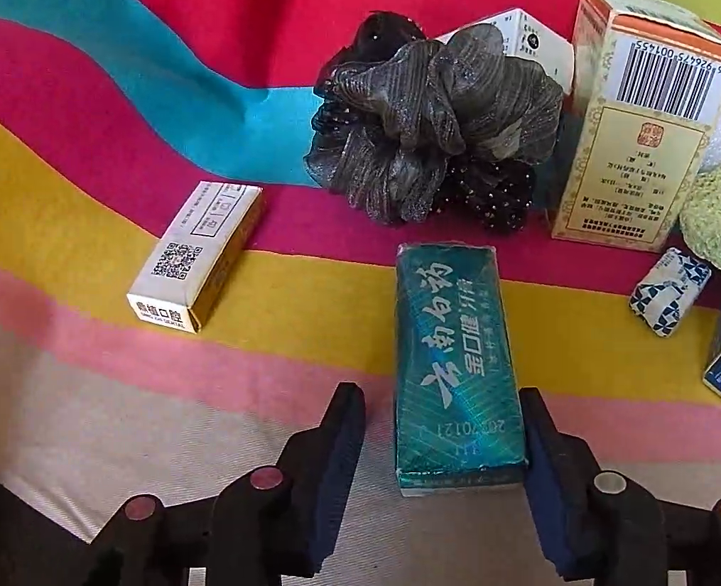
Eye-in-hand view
From this vantage point, how far off is the tall yellow box near column 643, row 121?
A) 12 centimeters
B) 21 centimeters
A
Need to know the nearer one: the small white-gold box near column 195, row 256 or the green toothpaste box near column 456, row 363.
A) the green toothpaste box
B) the small white-gold box
A
Give me the depth of the small wrapped candy near column 668, row 290.
A) 13 centimeters
B) 8 centimeters
C) 37 centimeters
D) 22 centimeters
A
Quick one: the grey scrunchie near column 437, row 128 nearer the lens than the surface at column 186, row 198?
A) Yes
B) No
A
Find out if the surface at column 91, row 429 is farther than 7 centimeters from the camera
A) Yes
B) No
A
Compare the surface at column 460, row 232 with the surface at column 690, row 291: which one is closer to the camera?
A) the surface at column 460, row 232
B) the surface at column 690, row 291
B
